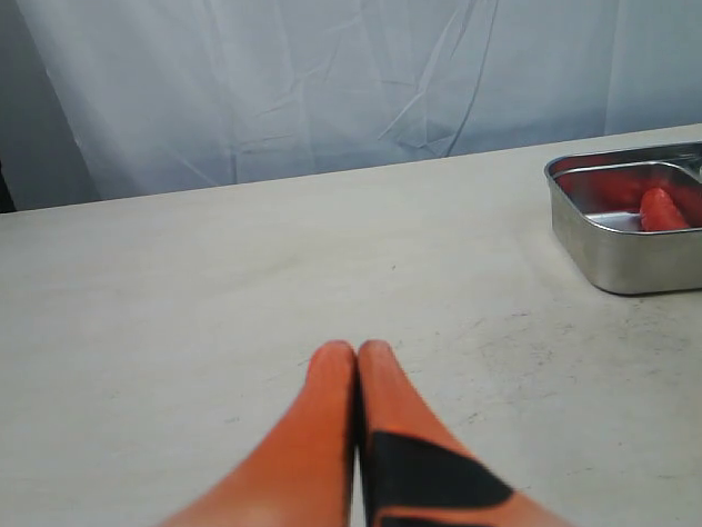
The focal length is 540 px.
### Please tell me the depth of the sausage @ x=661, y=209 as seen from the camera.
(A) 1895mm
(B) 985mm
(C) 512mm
(C)

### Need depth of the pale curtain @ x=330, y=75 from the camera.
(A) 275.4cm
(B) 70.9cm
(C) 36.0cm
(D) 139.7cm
(B)

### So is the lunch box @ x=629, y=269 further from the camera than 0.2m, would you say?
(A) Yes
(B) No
(A)

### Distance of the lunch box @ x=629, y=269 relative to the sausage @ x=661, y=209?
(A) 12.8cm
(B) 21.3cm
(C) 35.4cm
(A)

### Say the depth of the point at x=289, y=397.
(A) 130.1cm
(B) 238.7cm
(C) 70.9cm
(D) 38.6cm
(D)

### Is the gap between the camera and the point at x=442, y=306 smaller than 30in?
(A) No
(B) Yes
(B)

